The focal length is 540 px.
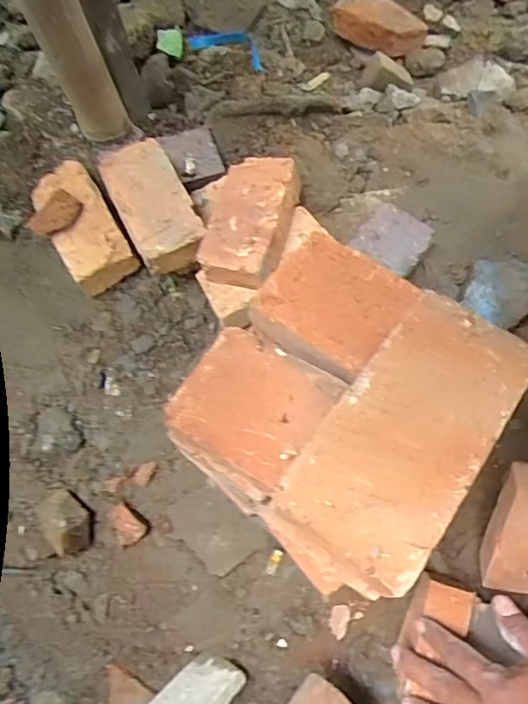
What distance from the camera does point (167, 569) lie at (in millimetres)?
580

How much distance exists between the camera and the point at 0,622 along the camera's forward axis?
65.1cm

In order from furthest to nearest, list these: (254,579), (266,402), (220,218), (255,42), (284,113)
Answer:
(255,42) → (284,113) → (220,218) → (254,579) → (266,402)

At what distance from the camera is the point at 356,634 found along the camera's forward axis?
21.88 inches

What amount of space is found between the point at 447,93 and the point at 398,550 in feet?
2.391

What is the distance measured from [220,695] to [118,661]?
5.08 inches

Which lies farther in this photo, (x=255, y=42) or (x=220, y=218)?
(x=255, y=42)

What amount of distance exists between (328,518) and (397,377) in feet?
0.350

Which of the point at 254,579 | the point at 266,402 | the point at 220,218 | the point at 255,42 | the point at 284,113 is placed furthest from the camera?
the point at 255,42

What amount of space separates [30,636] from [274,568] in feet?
1.017

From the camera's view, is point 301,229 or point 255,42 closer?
point 301,229

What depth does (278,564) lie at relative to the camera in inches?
22.31

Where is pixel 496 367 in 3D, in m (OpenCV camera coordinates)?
(0.162, 0.011, 0.374)

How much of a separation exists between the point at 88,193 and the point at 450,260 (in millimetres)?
473

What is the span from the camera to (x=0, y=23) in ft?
3.002

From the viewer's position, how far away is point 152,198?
65.8 cm

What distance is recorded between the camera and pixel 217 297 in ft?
2.091

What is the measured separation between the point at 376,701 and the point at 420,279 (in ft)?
1.521

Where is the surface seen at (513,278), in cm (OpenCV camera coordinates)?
(28.6, -8.5, 61.6)

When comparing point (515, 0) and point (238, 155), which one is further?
point (515, 0)

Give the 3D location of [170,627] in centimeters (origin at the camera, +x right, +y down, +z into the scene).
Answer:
(-10.0, 29.5, 57.4)

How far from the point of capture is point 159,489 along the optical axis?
0.608 metres

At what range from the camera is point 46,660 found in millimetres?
626
